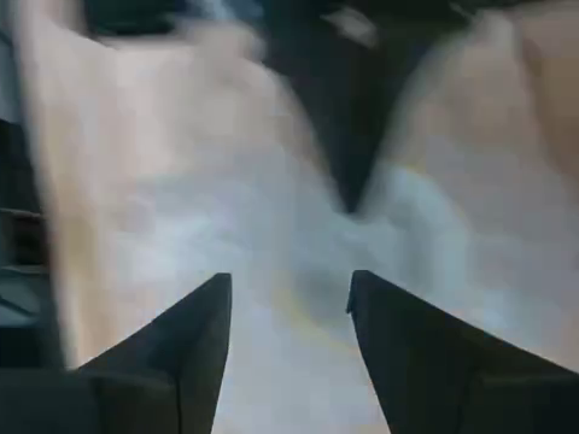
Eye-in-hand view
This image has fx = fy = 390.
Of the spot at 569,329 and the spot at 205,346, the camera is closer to the spot at 205,346.
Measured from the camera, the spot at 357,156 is 177 mm away.
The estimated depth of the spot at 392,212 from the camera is 285 mm.
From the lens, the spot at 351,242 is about 286 mm away.
